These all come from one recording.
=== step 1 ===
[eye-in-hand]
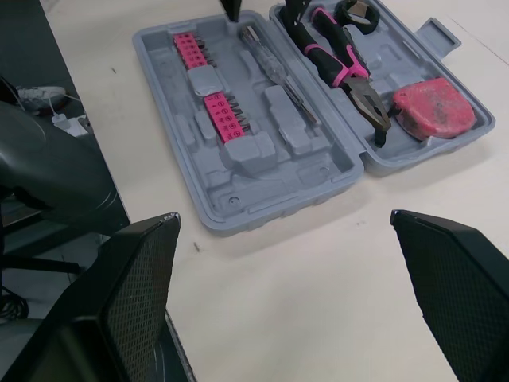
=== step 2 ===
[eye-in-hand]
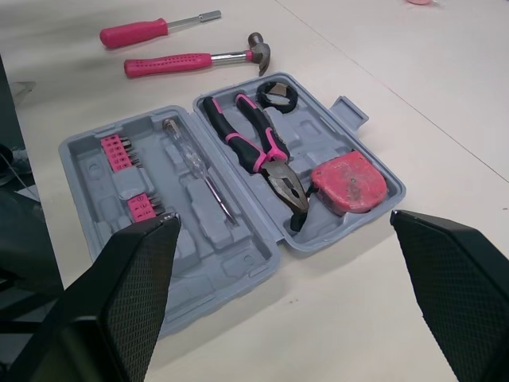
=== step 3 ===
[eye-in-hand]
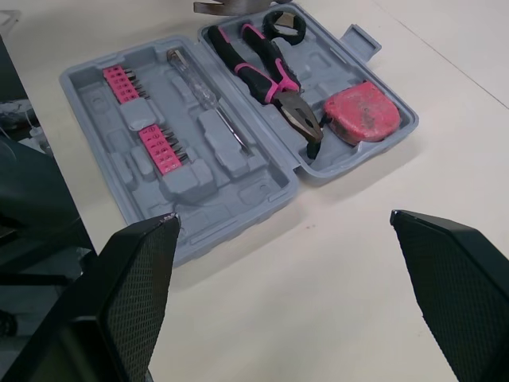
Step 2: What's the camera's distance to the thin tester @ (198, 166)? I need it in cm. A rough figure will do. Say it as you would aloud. Twenty-eight centimetres
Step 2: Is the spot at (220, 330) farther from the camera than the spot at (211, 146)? No
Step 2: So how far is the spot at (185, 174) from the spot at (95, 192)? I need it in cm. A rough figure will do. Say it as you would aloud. Eight centimetres
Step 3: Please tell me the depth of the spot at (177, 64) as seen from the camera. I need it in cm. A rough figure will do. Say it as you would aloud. Twenty-nine centimetres
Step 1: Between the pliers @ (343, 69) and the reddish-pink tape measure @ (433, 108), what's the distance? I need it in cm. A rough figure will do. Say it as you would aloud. Eight centimetres
